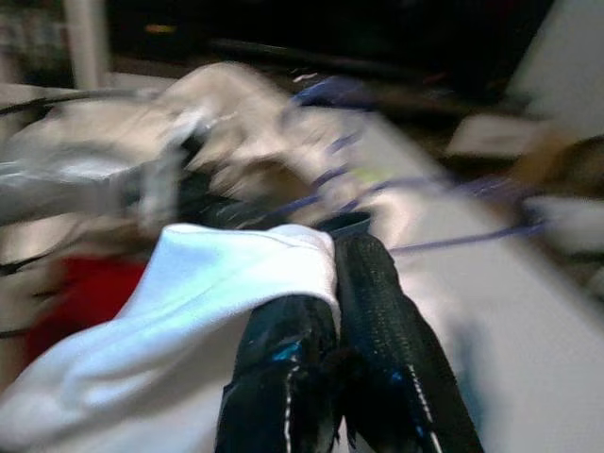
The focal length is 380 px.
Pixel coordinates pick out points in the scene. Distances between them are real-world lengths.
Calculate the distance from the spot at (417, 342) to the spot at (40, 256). roughly 47.0cm
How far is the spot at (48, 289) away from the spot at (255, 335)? Best guess: 41.0cm.
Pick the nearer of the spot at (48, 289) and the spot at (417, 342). Looks like the spot at (417, 342).
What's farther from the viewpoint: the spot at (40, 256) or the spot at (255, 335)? Looks like the spot at (40, 256).
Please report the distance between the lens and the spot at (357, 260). 7.6cm, roughly.
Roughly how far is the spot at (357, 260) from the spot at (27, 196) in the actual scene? I'd say 31.7cm.
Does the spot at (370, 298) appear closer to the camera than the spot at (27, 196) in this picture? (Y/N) Y
